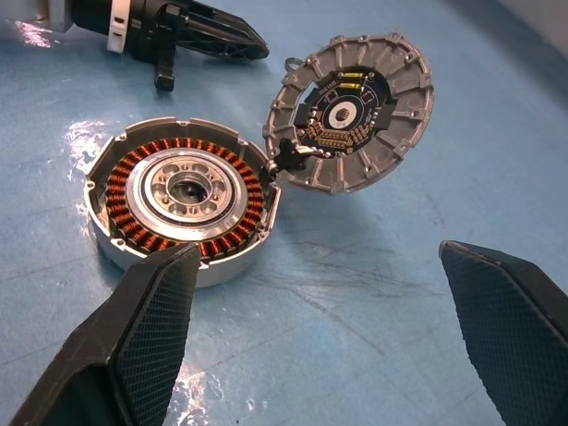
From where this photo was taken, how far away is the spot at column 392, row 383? 19.5 centimetres
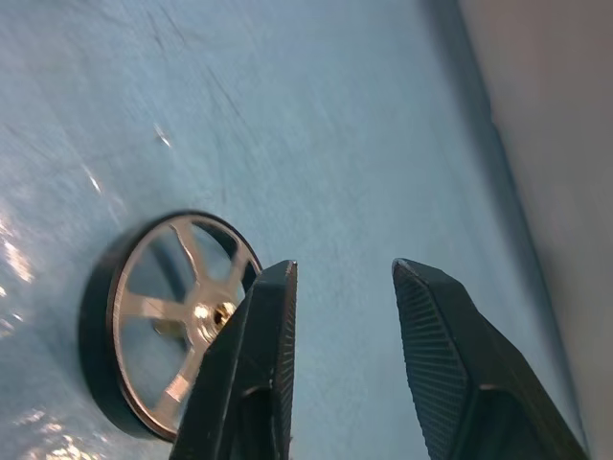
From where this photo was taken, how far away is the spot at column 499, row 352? 6.5 centimetres
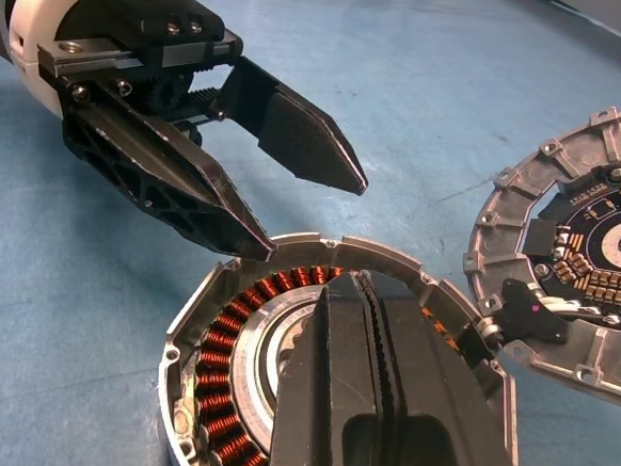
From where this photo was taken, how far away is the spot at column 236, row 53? 17.2 centimetres
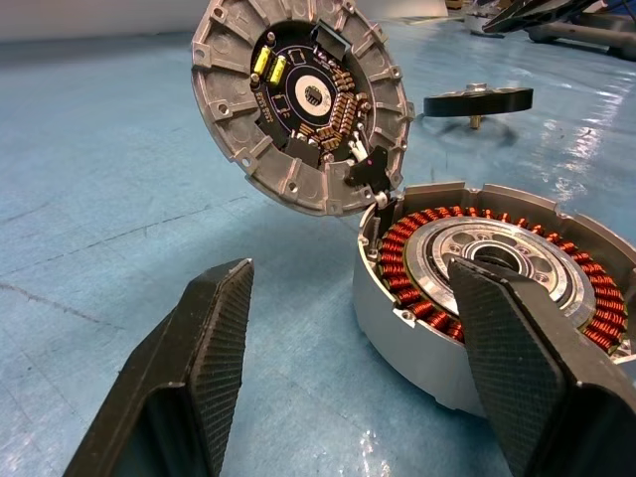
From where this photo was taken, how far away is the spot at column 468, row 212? 15.8 centimetres
